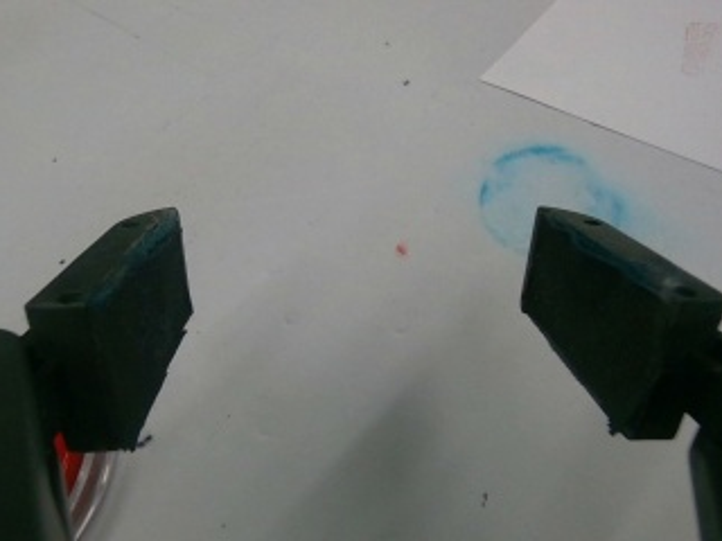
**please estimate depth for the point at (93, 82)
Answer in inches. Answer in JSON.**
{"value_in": 9.7}

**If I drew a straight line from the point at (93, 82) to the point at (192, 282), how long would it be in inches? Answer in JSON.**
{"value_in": 6.0}

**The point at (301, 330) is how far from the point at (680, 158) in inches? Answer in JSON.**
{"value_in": 5.4}

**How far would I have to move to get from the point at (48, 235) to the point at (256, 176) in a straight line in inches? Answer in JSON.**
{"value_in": 3.5}

